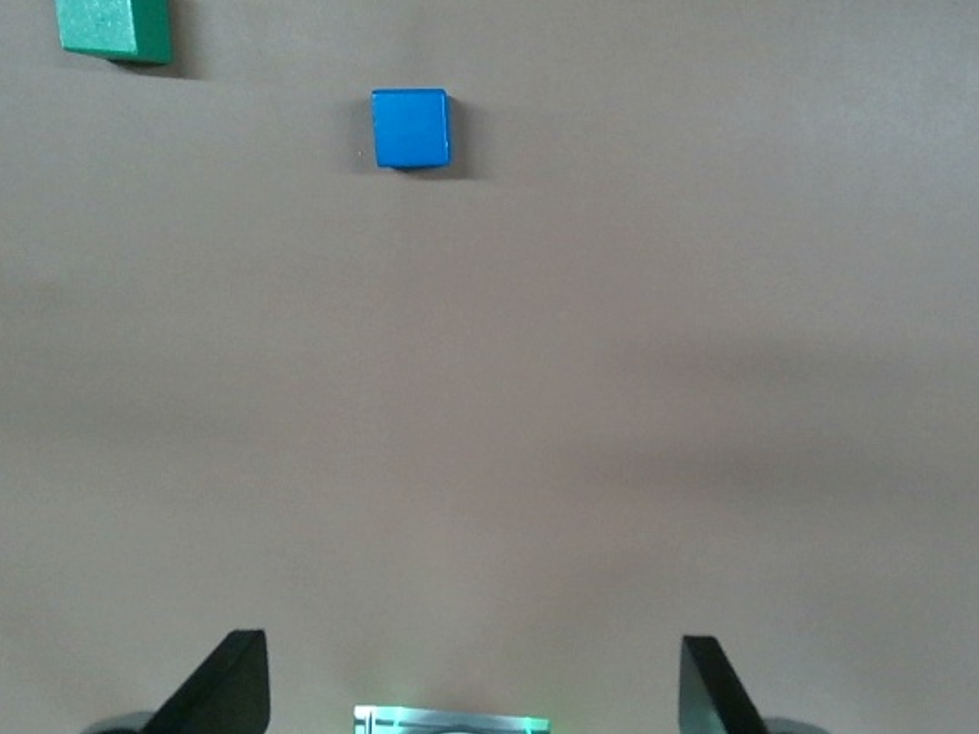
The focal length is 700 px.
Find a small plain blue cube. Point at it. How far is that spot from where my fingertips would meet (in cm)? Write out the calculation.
Where the fingertips would meet: at (482, 651), depth ≈ 16.4 cm
Small plain blue cube: at (412, 129), depth ≈ 46.7 cm
Ahead = object depth - fingertip depth = 46.7 - 16.4 = 30.3 cm
Right of the fingertips ≈ -6.7 cm
Down from the fingertips ≈ -23.8 cm
Straight-line distance = √(ahead² + right² + down²) = √(30.3² + (-6.7)² + (-23.8)²) = 39.1 cm
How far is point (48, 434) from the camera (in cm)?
58.5
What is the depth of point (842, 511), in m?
0.629
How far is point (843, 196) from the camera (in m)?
0.541
